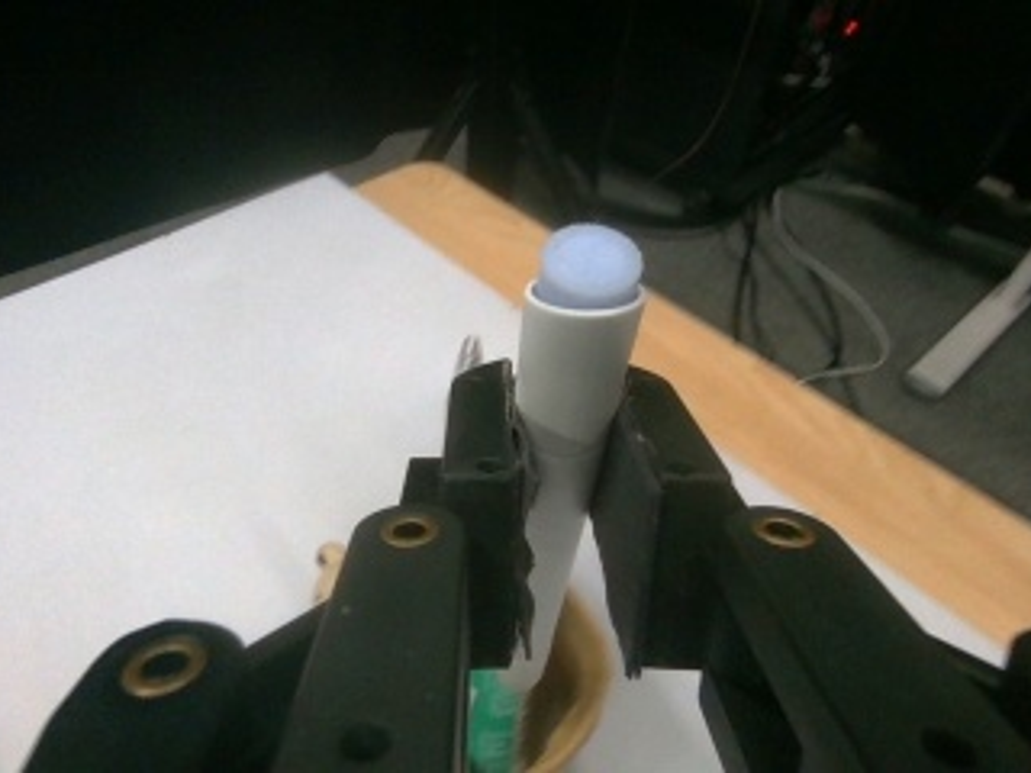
Q1. Quick check: width of the pale blue cap? Round it.
A1. 1 cm

Q2. What distance separates the pale blue cap from the camera?
1: 8 cm
2: 31 cm
3: 16 cm
A2. 1

